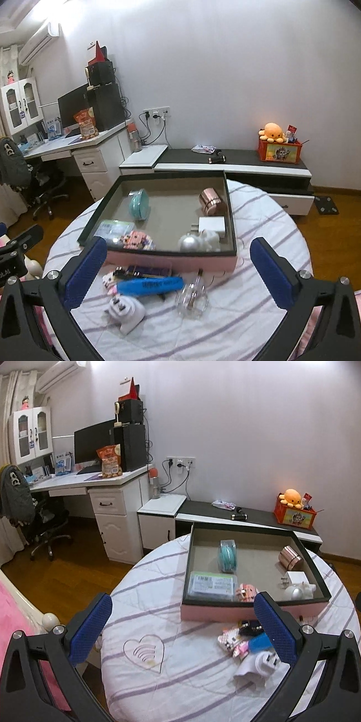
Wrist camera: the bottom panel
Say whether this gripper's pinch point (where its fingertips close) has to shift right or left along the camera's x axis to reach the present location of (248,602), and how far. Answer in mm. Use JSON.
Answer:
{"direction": "right", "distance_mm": 100}

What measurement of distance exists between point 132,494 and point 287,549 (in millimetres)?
1068

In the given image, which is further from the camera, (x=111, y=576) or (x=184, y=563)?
(x=111, y=576)

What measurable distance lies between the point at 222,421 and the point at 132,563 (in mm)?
1379

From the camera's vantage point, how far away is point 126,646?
217 millimetres

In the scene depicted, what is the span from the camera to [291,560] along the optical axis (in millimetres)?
325

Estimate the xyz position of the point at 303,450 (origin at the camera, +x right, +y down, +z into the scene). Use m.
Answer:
(1.003, -0.750, 0.976)

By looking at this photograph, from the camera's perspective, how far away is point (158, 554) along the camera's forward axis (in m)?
0.408

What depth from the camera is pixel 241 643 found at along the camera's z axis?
0.205 m

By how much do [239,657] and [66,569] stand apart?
1.606 meters

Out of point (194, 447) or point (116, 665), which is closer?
point (116, 665)

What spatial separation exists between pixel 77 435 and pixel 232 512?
162.5cm

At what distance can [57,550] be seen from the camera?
1.533m

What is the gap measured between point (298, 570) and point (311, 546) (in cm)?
101.5

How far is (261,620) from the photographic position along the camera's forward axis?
9.1cm

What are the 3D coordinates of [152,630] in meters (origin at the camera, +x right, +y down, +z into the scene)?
(-0.045, 0.143, 0.245)

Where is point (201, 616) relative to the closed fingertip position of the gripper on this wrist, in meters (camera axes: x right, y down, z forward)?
(0.032, 0.083, 0.123)

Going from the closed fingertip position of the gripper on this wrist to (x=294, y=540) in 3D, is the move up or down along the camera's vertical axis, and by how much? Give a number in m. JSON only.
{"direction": "up", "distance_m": 0.042}

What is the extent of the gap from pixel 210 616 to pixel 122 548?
1.185 m

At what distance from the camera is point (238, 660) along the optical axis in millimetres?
197

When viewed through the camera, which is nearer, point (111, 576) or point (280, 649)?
point (280, 649)

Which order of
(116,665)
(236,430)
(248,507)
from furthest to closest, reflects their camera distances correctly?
(248,507)
(236,430)
(116,665)

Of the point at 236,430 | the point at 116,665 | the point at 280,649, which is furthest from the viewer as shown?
the point at 236,430

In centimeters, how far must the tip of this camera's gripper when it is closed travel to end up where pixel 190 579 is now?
17.1

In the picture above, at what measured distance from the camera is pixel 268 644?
0.187 metres

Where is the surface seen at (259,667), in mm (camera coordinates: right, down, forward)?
(101, 162, 157)

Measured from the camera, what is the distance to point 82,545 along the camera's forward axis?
161.2 cm
